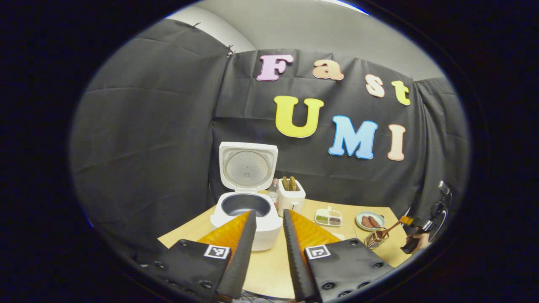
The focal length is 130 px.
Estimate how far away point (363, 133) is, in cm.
81.7
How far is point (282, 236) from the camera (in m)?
0.51
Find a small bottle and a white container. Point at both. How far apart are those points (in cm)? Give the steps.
Small bottle: at (272, 190), depth: about 72.7 cm
White container: at (291, 201), depth: about 64.4 cm
Offset across the image: about 10.4 cm
Depth offset = 72.7 - 64.4 = 8.3 cm
Total distance = sqrt(offset across the image^2 + depth offset^2) = sqrt(10.4^2 + 8.3^2) = 13.3 cm
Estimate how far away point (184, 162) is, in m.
0.82
